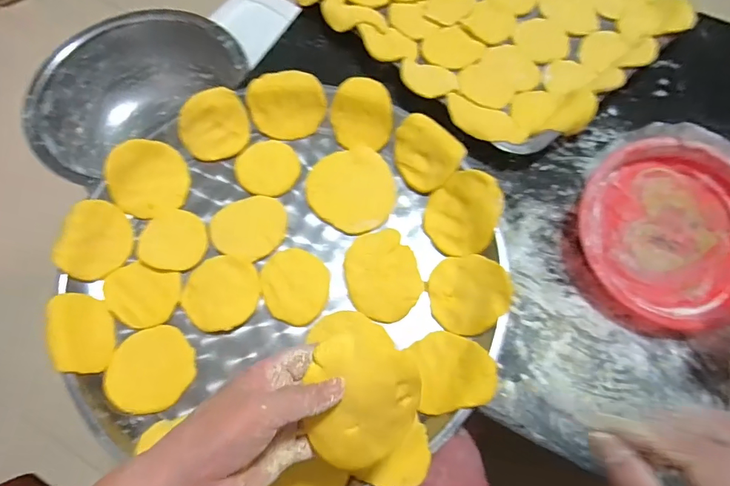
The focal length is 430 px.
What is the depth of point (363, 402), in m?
0.282
